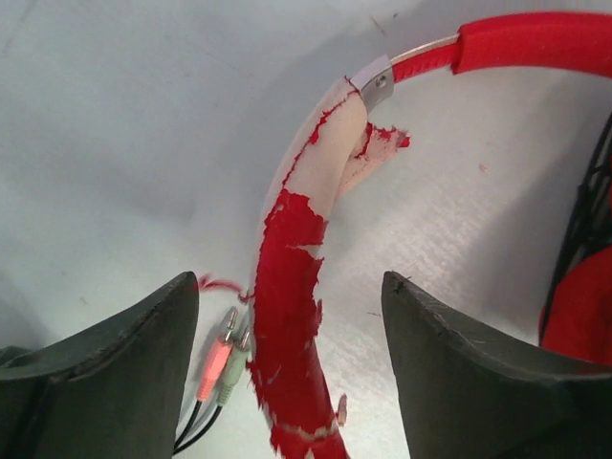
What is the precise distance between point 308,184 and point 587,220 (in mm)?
117

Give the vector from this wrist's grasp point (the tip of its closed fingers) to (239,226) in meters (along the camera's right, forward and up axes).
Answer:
(-0.022, 0.020, 0.020)

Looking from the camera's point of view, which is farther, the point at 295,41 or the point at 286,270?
the point at 295,41

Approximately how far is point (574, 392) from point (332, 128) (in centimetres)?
9.7

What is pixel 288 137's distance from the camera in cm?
15.7

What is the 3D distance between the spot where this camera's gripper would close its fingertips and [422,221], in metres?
0.059

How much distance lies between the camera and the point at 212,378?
183 millimetres

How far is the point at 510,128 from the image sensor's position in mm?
155

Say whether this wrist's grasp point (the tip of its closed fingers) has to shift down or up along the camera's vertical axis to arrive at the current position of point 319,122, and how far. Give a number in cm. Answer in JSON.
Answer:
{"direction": "up", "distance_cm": 5.1}

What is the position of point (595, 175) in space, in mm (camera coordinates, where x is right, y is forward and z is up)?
(111, 159, 21)

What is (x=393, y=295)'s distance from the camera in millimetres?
130

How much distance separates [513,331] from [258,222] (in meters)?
0.121

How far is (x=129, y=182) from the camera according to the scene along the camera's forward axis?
0.164 metres

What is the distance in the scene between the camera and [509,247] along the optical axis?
0.557ft

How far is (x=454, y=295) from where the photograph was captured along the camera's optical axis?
177mm

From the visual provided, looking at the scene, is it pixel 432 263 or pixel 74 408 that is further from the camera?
pixel 432 263

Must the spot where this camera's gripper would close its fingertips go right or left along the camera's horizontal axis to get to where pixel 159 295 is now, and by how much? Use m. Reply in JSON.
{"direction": "left", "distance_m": 0.036}

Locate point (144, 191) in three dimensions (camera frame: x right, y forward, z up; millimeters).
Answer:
(-66, 165, 15)

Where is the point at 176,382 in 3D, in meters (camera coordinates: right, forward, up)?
(-0.037, 0.117, -0.044)

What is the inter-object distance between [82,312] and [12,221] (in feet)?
0.161

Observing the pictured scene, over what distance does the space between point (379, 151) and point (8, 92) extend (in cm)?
14.4

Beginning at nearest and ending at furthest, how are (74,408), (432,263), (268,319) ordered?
(74,408) < (268,319) < (432,263)

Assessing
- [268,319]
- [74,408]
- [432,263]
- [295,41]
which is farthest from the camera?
[432,263]

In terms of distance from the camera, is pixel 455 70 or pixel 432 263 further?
pixel 432 263

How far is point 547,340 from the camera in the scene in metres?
0.157

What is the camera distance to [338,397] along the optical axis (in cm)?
19.5

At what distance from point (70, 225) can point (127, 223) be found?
0.025m
